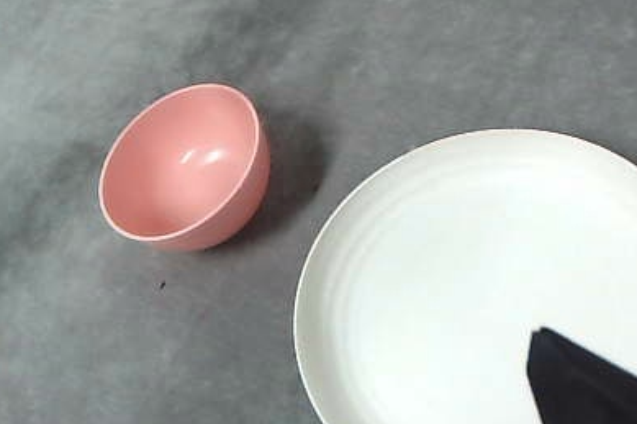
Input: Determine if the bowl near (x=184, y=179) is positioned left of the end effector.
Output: yes
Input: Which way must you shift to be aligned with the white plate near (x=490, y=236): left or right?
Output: right
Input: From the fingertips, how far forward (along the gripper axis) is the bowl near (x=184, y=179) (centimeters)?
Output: 38.6
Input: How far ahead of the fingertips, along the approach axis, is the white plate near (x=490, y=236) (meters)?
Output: 0.262
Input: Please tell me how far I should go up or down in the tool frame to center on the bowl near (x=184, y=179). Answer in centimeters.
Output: down by 12.0
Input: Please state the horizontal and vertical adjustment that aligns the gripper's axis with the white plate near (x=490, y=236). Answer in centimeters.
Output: right by 12.8 / down by 10.6
